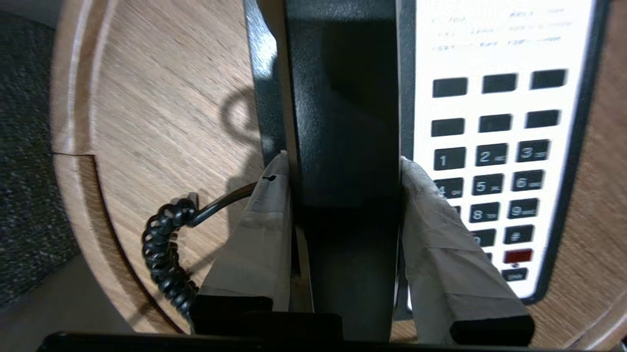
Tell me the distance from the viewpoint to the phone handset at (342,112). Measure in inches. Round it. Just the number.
4
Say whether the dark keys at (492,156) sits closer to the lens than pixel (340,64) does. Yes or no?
no
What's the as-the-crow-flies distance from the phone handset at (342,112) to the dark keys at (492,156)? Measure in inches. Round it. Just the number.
4
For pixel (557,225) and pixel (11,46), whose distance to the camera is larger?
pixel (11,46)
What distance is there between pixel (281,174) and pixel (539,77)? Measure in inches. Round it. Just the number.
5
